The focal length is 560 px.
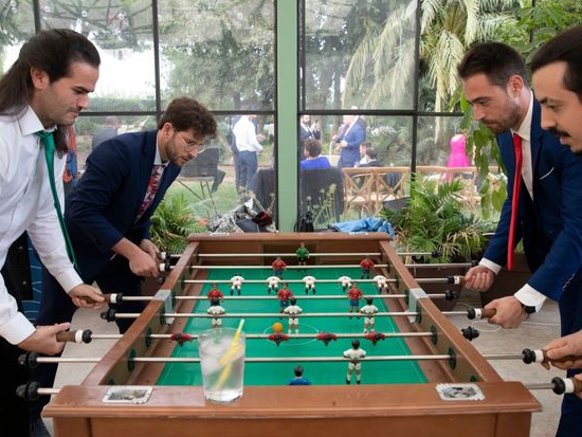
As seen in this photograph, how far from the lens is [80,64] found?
164cm

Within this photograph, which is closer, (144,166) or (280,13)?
(144,166)

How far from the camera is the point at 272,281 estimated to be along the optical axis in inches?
86.4

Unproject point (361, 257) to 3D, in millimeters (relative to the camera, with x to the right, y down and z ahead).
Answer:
(349, 194, 2754)

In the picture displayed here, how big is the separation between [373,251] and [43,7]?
12.0 ft

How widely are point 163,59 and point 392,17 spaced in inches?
78.6

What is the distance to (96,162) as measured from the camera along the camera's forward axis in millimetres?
2401

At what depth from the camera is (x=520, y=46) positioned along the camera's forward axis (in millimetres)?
3636

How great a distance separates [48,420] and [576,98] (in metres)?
2.67

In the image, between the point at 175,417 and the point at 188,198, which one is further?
the point at 188,198

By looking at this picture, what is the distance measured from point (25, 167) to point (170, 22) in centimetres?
346

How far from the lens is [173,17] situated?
15.5ft

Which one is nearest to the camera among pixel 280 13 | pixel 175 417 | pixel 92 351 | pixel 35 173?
pixel 175 417

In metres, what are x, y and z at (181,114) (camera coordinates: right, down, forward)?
(-0.47, -0.45, 2.41)

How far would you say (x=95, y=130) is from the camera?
191 inches

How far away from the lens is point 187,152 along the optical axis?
249cm

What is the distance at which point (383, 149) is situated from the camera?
4.93 metres

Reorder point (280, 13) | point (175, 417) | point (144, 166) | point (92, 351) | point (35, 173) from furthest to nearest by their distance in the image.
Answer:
point (280, 13) → point (92, 351) → point (144, 166) → point (35, 173) → point (175, 417)

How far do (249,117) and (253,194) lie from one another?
0.68 meters

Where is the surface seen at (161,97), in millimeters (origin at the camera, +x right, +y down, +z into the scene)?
(-1121, -1045, 4822)

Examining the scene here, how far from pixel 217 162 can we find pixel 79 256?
8.62ft

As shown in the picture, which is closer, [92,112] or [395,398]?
[395,398]

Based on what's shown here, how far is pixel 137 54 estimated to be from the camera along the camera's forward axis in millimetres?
4790
